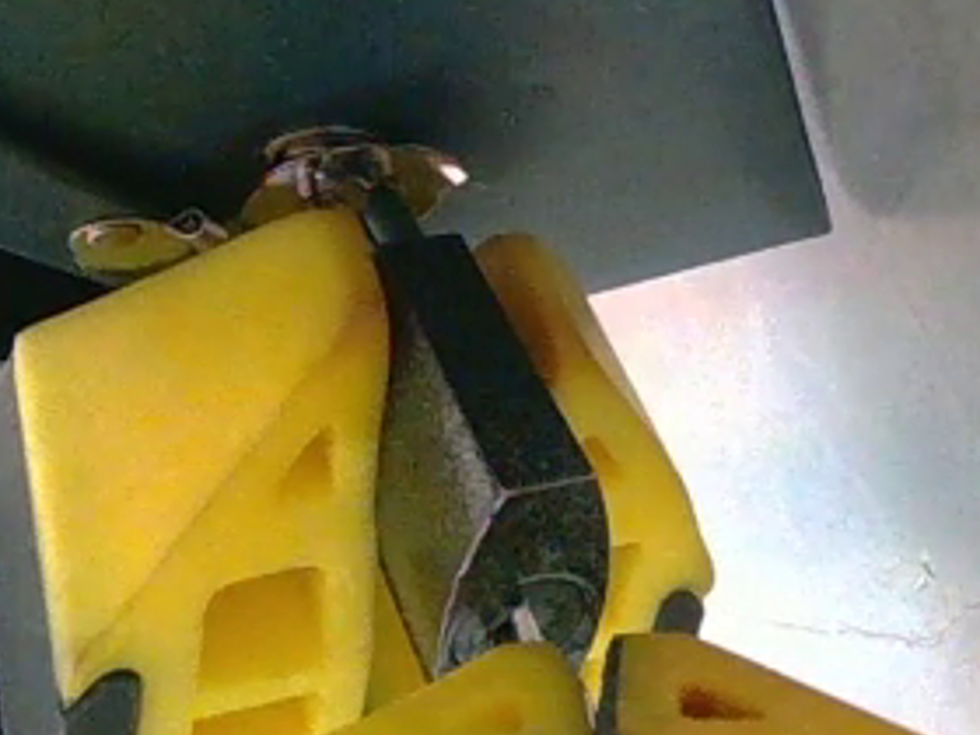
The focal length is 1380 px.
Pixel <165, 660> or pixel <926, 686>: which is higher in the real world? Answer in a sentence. Of pixel <165, 660> and pixel <926, 686>, pixel <165, 660> is higher.
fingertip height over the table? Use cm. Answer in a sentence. To bring its tips level with the table, the hand must descend 7.1 centimetres.
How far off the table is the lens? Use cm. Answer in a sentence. The camera is 9.2 centimetres above the table.
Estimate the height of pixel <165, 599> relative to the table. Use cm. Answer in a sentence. Relative to the table, the height of pixel <165, 599> is 10.0 centimetres.
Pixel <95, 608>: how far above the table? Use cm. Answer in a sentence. Relative to the table, the height of pixel <95, 608> is 10.5 centimetres.
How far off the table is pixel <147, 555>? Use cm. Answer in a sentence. Pixel <147, 555> is 10.0 centimetres above the table.
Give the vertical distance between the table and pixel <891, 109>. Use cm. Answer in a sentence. Relative to the table, the height of pixel <891, 109> is 0.0 centimetres.
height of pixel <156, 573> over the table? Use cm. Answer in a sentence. Measured up from the table, pixel <156, 573> is at 10.0 centimetres.
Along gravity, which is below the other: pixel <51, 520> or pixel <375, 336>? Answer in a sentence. The one that's lower is pixel <375, 336>.
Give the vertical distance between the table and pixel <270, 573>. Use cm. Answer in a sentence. Measured up from the table, pixel <270, 573> is at 9.1 centimetres.
